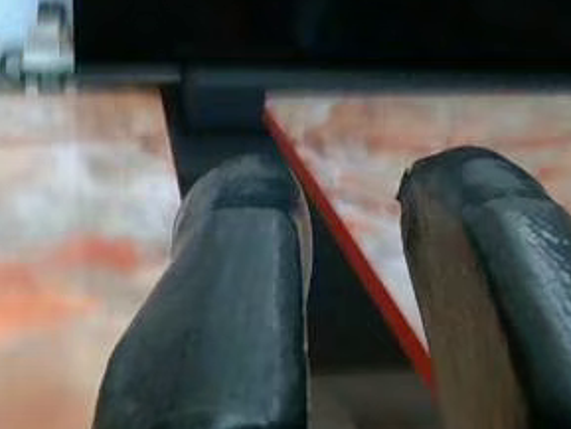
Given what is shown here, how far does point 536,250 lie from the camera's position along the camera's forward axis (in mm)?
71

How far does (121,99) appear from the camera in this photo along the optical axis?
2.649 ft

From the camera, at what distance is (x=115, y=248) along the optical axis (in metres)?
0.488

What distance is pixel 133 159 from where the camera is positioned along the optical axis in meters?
0.658

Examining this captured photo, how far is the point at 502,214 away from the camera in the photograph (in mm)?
75

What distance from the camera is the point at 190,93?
3.043 feet

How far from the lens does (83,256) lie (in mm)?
477

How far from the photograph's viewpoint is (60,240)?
0.494 m

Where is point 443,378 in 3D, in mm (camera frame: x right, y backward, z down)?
(16, -84, 17)

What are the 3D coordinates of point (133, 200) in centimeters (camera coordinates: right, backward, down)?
(-10.8, -56.1, -1.0)

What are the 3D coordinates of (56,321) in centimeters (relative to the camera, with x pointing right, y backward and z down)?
(-11.9, -41.0, 5.5)

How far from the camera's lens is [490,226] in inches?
2.91
